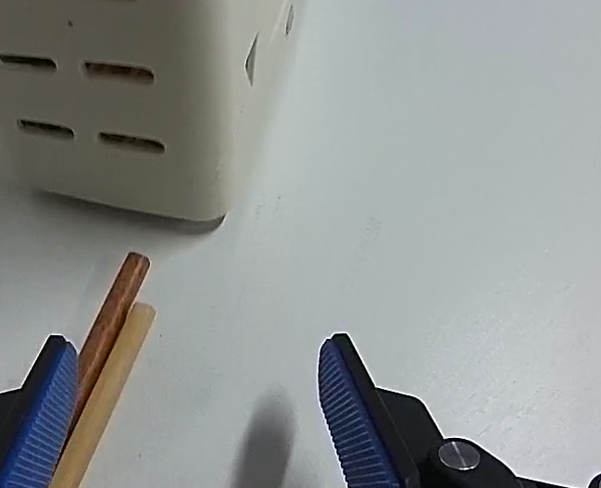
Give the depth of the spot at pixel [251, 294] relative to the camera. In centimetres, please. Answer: Approximately 16.7cm.
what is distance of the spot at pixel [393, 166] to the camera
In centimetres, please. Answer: About 20.3cm from the camera.
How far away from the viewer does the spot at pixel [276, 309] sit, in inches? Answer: Somewhere near 6.5in.
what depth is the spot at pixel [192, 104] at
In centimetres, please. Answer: The spot at pixel [192, 104] sits about 13.9cm away.
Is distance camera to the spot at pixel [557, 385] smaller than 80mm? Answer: no
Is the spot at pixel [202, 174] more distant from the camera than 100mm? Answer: yes
